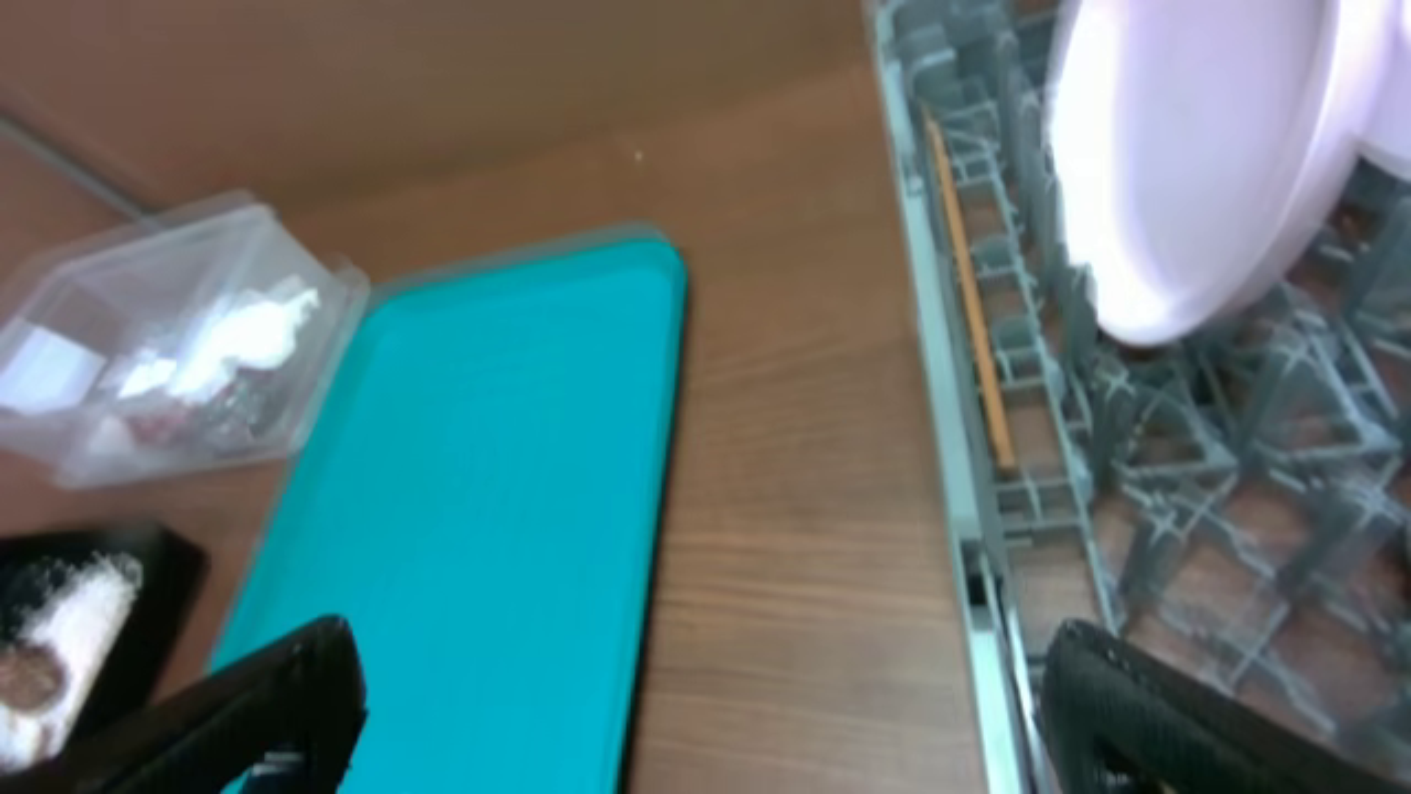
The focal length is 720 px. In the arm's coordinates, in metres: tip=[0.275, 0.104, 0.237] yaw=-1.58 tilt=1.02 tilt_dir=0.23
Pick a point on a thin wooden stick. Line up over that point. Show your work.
Thin wooden stick: at (973, 307)
Where the gripper would land: (920, 773)
Offset right in the image ≈ 0.059 m
Offset up in the image ≈ 0.206 m
Image right, in the arm's axes = (cos(yaw), sin(yaw)) = (cos(-1.58), sin(-1.58)) = (-0.009, -1.000)
Image up, in the arm's axes = (-sin(yaw), cos(yaw)) = (1.000, -0.009)
Move = offset right × image right + offset up × image up = 0.059 × (-0.009, -1.000) + 0.206 × (1.000, -0.009) = (0.205, -0.061) m
Target = tip + move = (0.275, 0.104) + (0.205, -0.061) = (0.480, 0.043) m
Length of the move = √(0.205² + (-0.061)²) = 0.214 m
Already lined up (within 0.02 m)? 0.214 ≥ 0.02, so no
